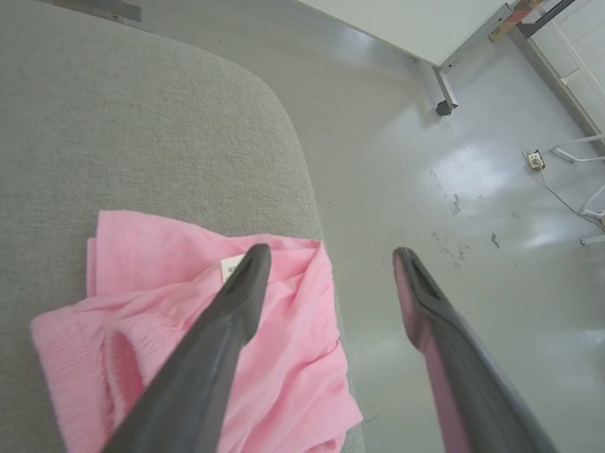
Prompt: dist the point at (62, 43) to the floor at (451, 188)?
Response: Around 110.3 centimeters

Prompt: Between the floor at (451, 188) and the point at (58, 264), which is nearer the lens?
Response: The point at (58, 264)

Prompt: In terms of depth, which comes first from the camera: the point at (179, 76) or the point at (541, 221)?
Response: The point at (179, 76)

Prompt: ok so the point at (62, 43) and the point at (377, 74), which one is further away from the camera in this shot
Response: The point at (377, 74)

